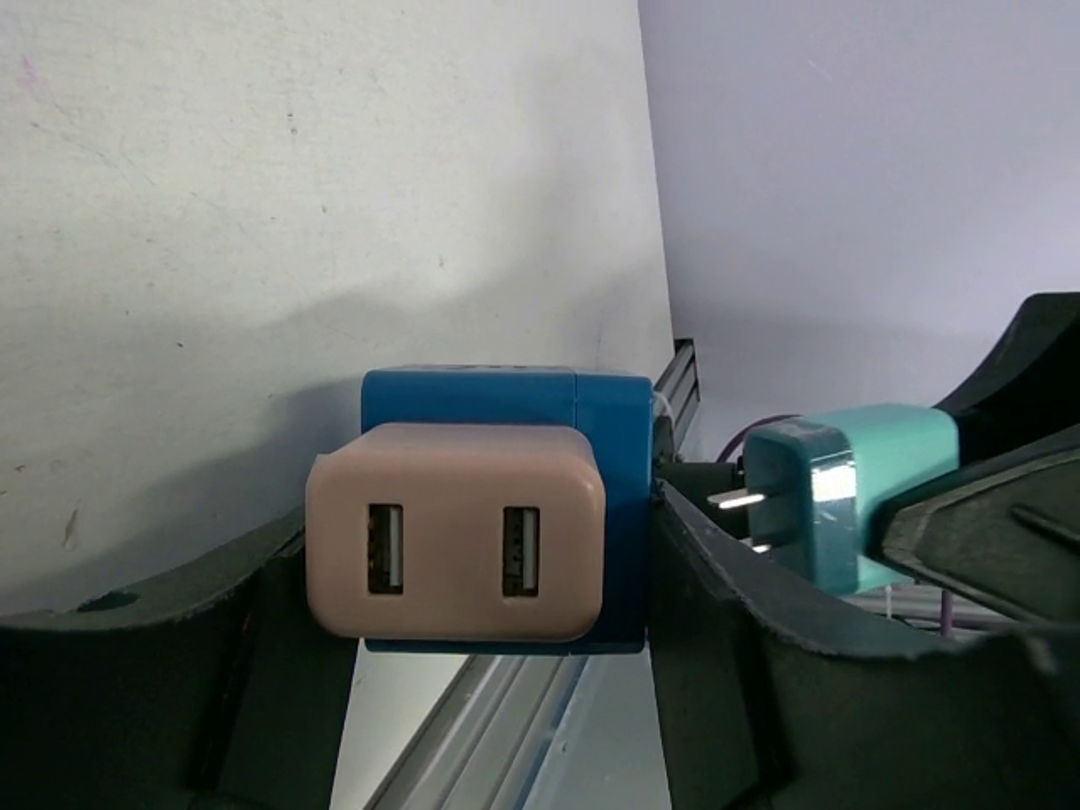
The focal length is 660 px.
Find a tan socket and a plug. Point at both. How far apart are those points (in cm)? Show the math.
Tan socket: at (451, 476), depth ≈ 9.1 cm
Plug: at (478, 527), depth ≈ 8.8 cm
Difference across the image ≈ 0.8 cm
Depth difference = 9.1 − 8.8 = 0.3 cm
Straight-line distance = √(difference across the image² + depth difference²) = √(0.8² + 0.3²) = 0.9 cm
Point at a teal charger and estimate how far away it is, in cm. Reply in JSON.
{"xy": [822, 471], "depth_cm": 14.6}
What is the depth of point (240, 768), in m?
0.081
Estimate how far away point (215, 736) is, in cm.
7.5
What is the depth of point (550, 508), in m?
0.090
